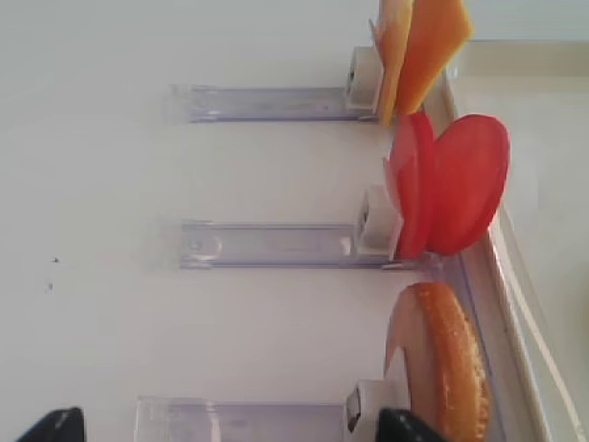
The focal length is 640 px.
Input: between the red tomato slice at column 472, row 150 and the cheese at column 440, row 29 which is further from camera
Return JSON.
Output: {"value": "cheese"}
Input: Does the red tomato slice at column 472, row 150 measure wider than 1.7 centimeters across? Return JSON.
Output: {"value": true}
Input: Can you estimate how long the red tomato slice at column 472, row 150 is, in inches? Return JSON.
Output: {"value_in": 2.9}
